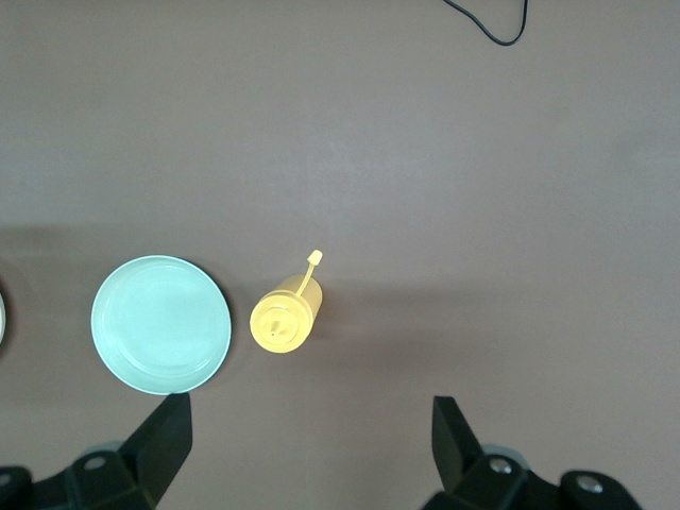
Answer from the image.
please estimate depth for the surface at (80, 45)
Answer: 56.5 centimeters, roughly.
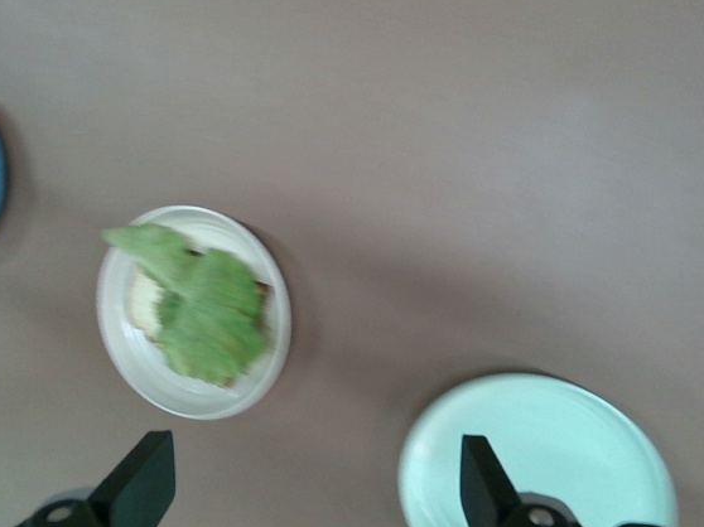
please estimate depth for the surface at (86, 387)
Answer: 51.9 centimeters, roughly.
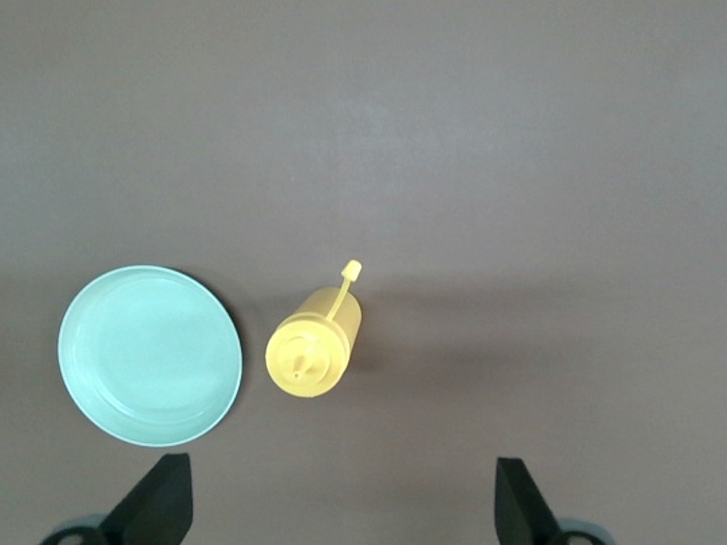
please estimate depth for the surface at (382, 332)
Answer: 55.6 centimeters, roughly.
